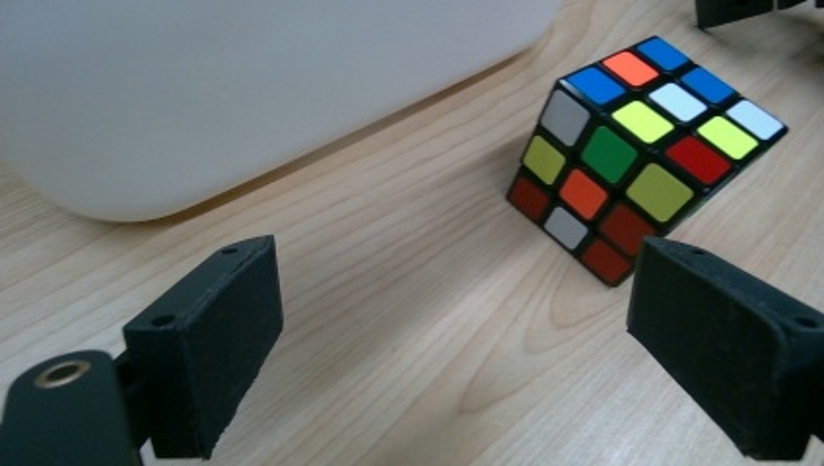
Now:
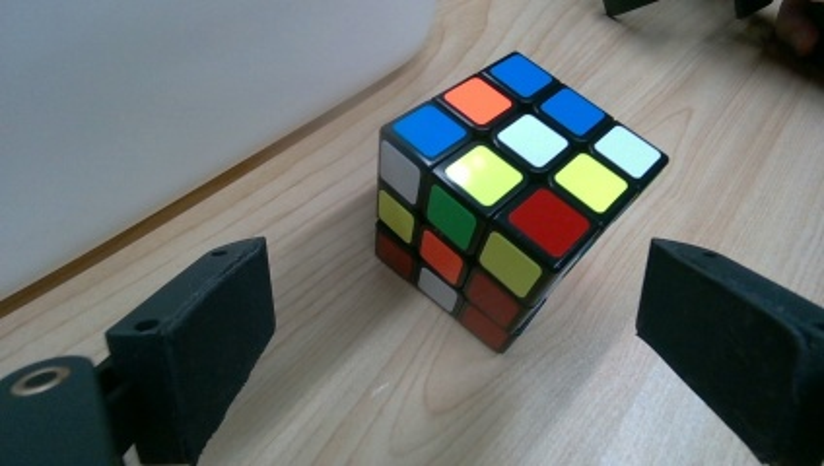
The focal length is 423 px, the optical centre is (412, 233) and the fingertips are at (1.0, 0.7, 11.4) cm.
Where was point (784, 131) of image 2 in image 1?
out of view
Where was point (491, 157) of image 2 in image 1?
[646, 110]
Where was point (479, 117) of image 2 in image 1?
[633, 80]
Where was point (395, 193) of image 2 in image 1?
[552, 137]
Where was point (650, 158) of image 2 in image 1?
[773, 127]
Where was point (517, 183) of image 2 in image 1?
[670, 130]
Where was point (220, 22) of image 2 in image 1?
out of view
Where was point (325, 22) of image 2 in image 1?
out of view
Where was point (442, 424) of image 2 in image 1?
[566, 335]
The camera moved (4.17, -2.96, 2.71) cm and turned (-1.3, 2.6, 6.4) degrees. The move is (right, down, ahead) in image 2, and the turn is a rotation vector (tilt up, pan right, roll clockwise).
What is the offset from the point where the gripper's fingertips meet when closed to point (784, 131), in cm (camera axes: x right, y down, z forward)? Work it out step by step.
Same point in image 1: out of view, so can't triangulate
Estimated depth ≈ 21.6 cm
Right of the camera ≈ 19.2 cm
Down from the camera ≈ -5.3 cm
From the fingertips = (right, down, depth) − fingertips = (19.2, -5.3, 21.6) − (1.0, 0.7, 11.4) = (18.2, -6.0, 10.2) cm
Between the fingers? no
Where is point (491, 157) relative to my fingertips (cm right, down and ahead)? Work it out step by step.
Same point in image 1: (646, 110)
Lens distortion: small
Corrected for the turn = (646, 110) rotated by (1.3, -2.6, -6.4) degrees = (608, 79)
Shift in x = 608 − 491 = 117 px
Pixels from centre = 608 − 412 = 196 px
Depth = (focal length × move right − pixels from centre × move ahead) / shift = (423 × 4.17 − 196 × 2.71) / 117 = (1763.91 − 531.16) / 117 = 1232.75 / 117 = 10.5 cm
Right of the camera = (x − centre x) × depth / focal length = (491 − 412) × 10.5 / 423 = 2.0 cm
Down from the camera = (y − centre y) × depth / focal length = (157 − 233) × 10.5 / 423 = -1.9 cm
From the fingertips = (right, down, depth) − fingertips = (2.0, -1.9, 10.5) − (1.0, 0.7, 11.4) = (1.0, -2.6, -0.9) cm
Between the fingers? no
